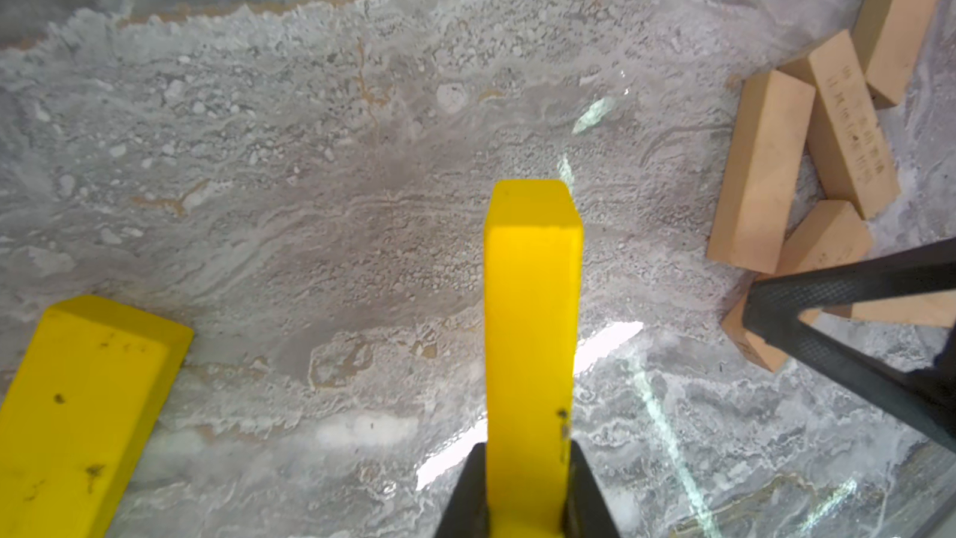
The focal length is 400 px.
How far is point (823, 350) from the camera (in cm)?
12.5
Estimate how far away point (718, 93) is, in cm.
17.1
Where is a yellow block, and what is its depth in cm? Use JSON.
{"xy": [532, 238], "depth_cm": 5.7}
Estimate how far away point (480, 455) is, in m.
0.09
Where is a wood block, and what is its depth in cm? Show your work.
Position in the image: (848, 145)
Opposite edges: (813, 48), (873, 216)
Size in pixels = sqrt((873 - 813)^2 + (216 - 48)^2) = 178 px
Physical size: about 7.5 cm
Depth = focal length * physical size / size in pixels = 400 * 7.5 / 178 = 16.9 cm
